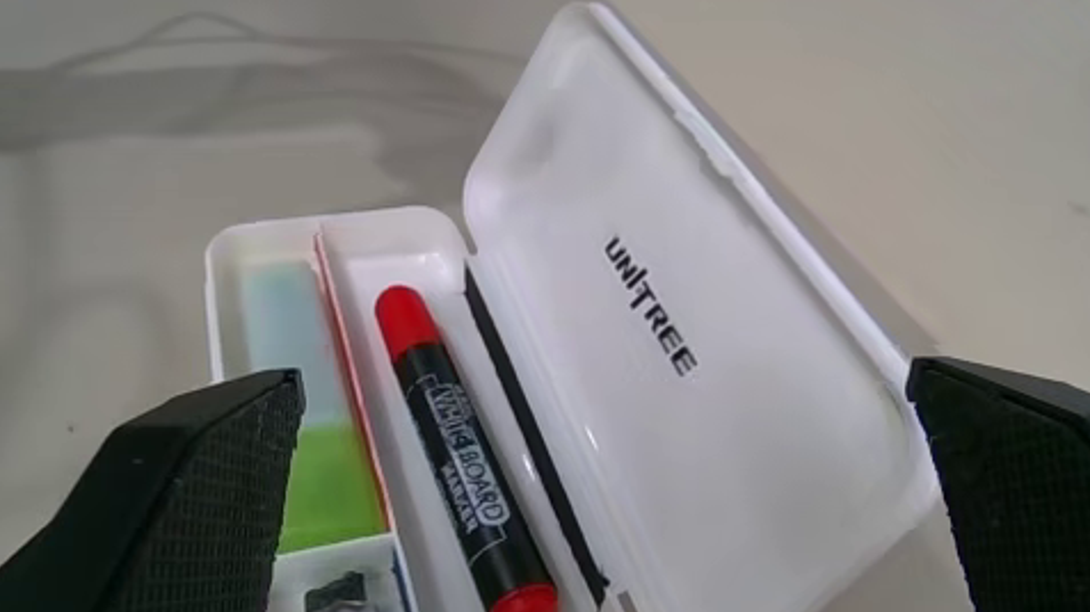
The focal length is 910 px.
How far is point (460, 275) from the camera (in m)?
0.326
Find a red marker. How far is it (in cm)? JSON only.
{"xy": [510, 574], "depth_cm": 21.7}
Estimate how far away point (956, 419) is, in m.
0.092
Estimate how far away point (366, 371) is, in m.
0.286
